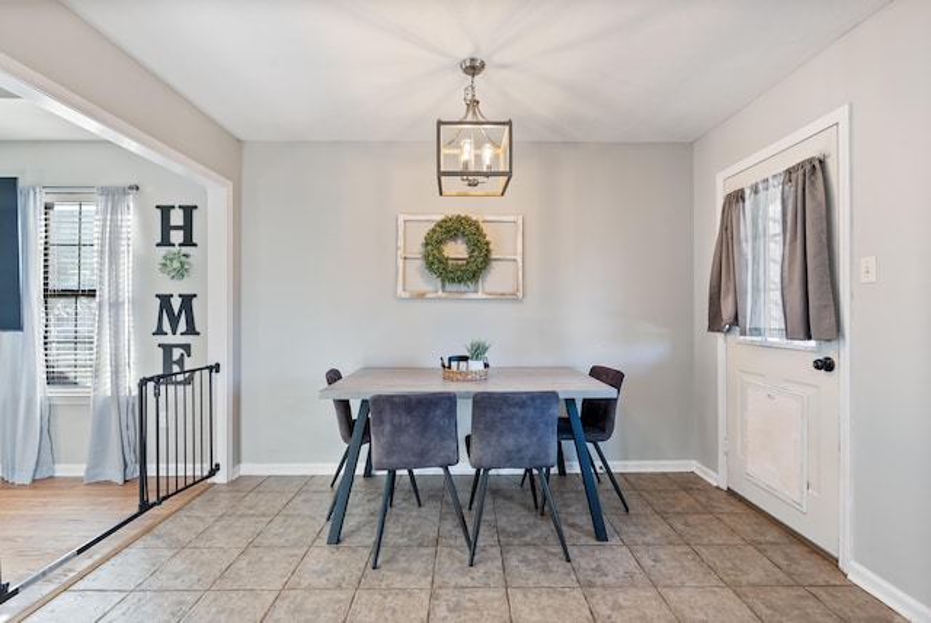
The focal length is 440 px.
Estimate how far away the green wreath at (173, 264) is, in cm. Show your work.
Edge pixels: (158, 264), (192, 264)
Actual size ≈ 26.7 cm
Apparent size = 192 - 158 = 34 px
Distance from the camera = focal length · actual size / apparent size = 440 · 26.7 / 34 = 345.5 cm
